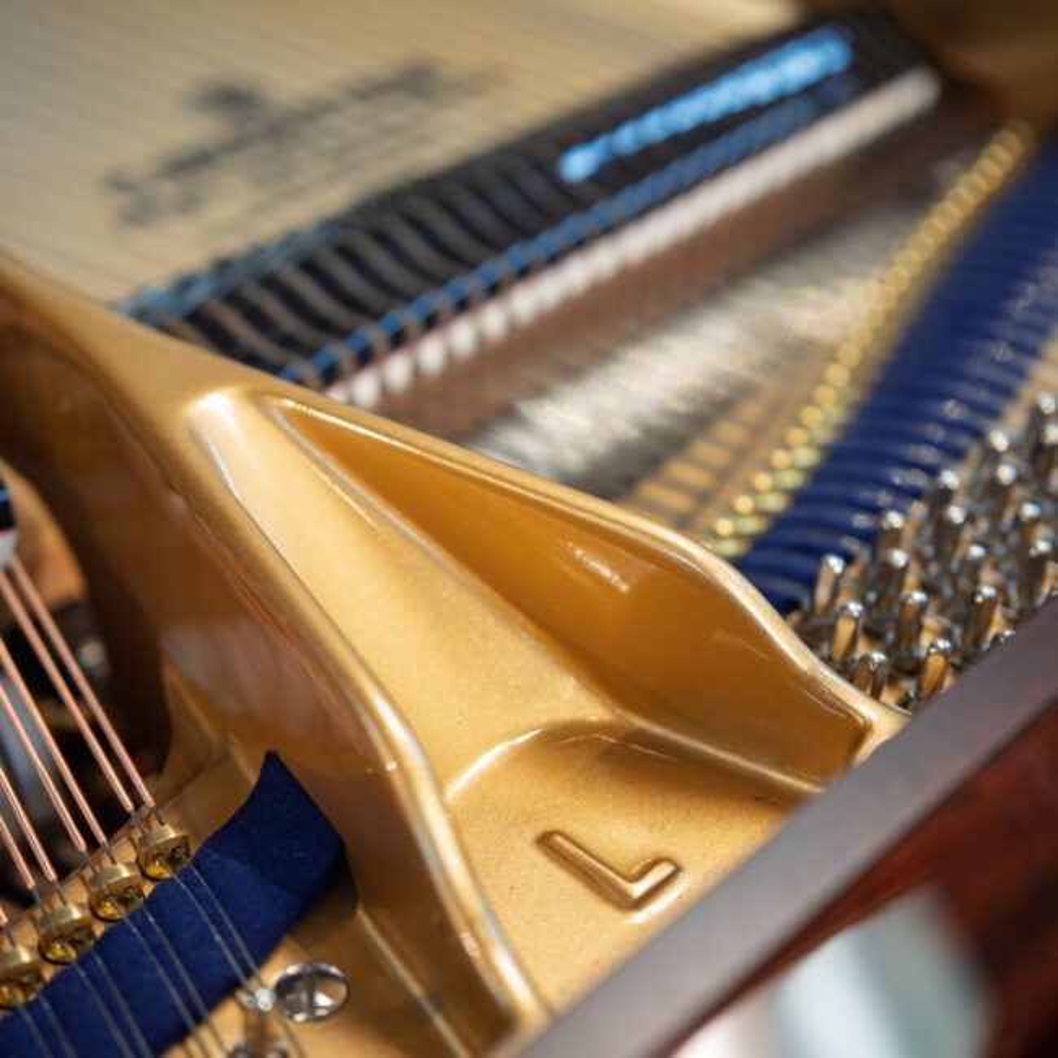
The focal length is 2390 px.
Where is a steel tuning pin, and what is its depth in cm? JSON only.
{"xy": [886, 586], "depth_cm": 76.3}
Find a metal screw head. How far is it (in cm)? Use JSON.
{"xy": [311, 992], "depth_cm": 60.6}
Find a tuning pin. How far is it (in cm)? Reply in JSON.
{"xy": [909, 630], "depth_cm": 74.7}
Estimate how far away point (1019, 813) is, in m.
0.588
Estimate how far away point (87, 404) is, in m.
0.725
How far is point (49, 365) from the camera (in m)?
0.737
